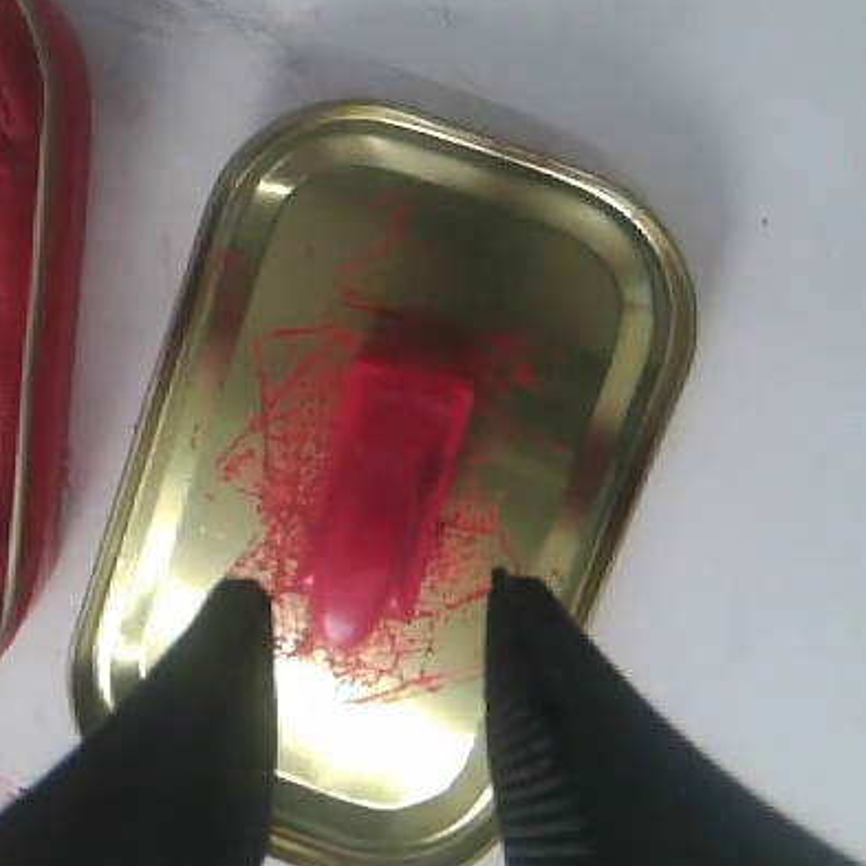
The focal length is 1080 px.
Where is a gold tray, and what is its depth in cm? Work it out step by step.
Position in the image: (360, 223)
Edges: (147, 408), (603, 579)
Apparent span = sqrt((603 - 147)^2 + (579 - 408)^2) = 487 px
Real span ≈ 8.6 cm
Distance from the camera = focal length * real span / apparent span = 1080 * 8.6 / 487 = 19.1 cm
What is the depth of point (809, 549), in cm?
19.3
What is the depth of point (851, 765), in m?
0.20
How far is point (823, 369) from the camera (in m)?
0.19
